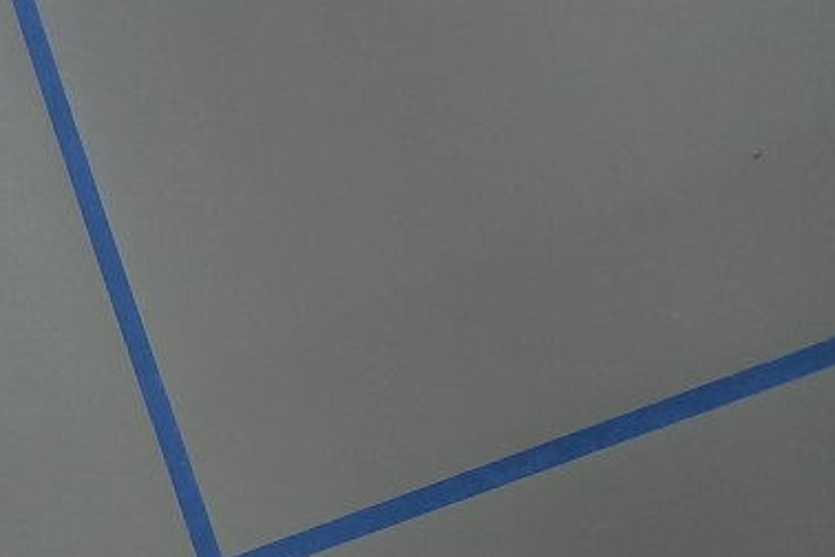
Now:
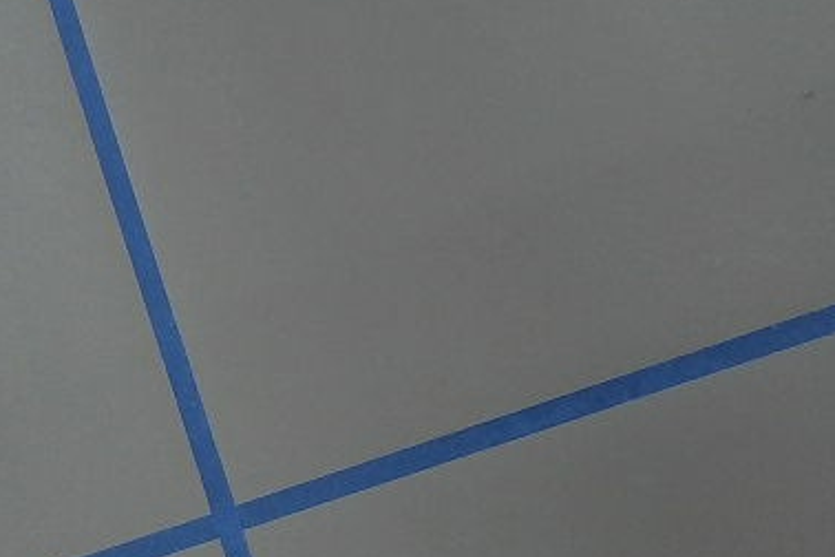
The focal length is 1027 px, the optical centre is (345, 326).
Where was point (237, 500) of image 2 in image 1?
[224, 555]
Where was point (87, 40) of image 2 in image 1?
[75, 119]
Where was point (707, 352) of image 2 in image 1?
[669, 403]
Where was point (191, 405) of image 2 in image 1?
[179, 464]
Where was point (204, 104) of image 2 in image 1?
[186, 178]
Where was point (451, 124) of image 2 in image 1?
[420, 191]
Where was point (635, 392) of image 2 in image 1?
[601, 442]
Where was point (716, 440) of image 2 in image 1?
[680, 488]
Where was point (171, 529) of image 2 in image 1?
out of view
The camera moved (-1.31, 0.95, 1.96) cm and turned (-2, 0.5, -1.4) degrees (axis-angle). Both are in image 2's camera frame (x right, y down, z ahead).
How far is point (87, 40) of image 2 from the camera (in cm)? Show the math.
Match in image 1: (75, 119)
Lens distortion: small
Without the rotation = (75, 119) rotated by (2, -0.5, 1.4) degrees = (69, 74)
Disparity in y = 74 - 40 = 34 px
Pixels from centre = 74 - 326 = -252 px
Depth = (focal length × move down - pixels from centre × move ahead) / disparity = (1027 × 0.95 - (-252) × 1.96) / 34 = (975.65 - (-493.92)) / 34 = 1469.57 / 34 = 43.2 cm
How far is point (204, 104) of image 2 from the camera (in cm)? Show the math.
Match in image 1: (186, 178)
Lens distortion: small
Without the rotation = (186, 178) rotated by (2, -0.5, 1.4) degrees = (180, 137)
Disparity in y = 137 - 104 = 33 px
Pixels from centre = 137 - 326 = -189 px
Depth = (focal length × move down - pixels from centre × move ahead) / disparity = (1027 × 0.95 - (-189) × 1.96) / 33 = (975.65 - (-370.44)) / 33 = 1346.09 / 33 = 40.8 cm
